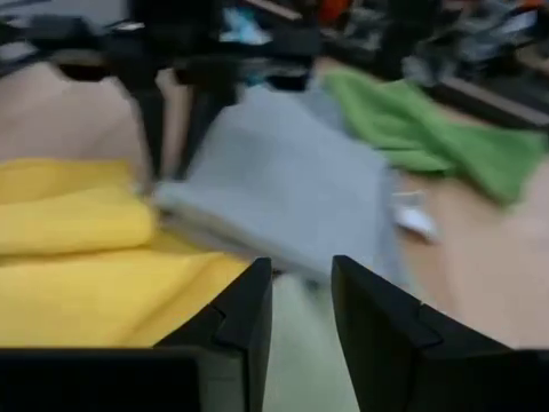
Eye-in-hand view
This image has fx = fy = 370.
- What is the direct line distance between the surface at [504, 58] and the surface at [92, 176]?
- Around 2.379 metres
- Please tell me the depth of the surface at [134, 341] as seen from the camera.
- Around 0.171 metres
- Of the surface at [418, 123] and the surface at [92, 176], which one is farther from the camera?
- The surface at [418, 123]
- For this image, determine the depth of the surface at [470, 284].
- Around 0.314 metres
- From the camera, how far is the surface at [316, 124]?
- Around 0.361 metres
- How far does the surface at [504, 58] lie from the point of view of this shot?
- Around 2.031 metres
